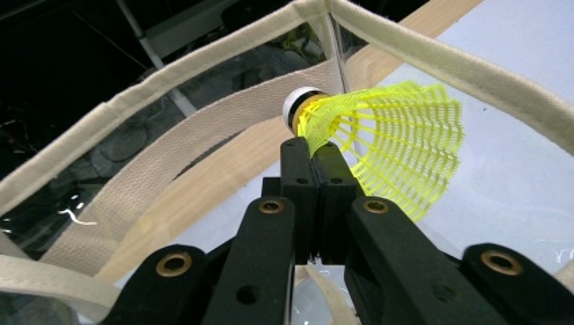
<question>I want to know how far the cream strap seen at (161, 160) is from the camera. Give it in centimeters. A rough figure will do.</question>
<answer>17 cm</answer>
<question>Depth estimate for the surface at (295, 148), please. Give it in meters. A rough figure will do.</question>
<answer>0.11 m</answer>
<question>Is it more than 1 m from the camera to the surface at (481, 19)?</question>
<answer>no</answer>
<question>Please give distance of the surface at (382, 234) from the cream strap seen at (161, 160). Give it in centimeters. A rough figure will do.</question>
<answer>15 cm</answer>
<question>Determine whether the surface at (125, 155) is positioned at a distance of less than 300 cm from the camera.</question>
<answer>yes</answer>
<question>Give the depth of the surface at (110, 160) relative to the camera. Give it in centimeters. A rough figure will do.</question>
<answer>148 cm</answer>
